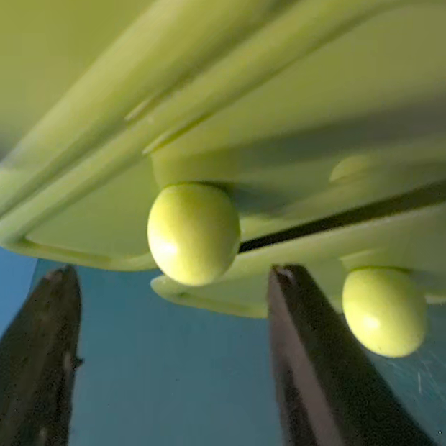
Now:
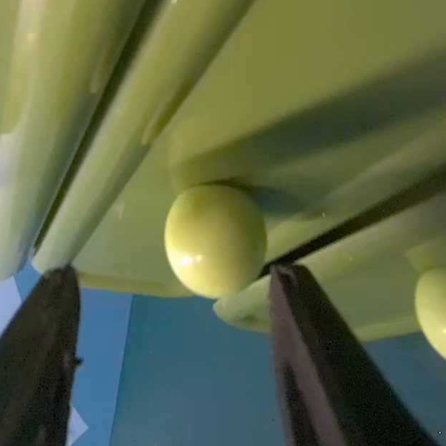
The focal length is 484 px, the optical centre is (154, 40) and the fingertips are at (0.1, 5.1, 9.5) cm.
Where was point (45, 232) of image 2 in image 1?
[15, 207]
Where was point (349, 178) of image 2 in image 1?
[316, 189]
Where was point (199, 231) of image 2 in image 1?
[186, 226]
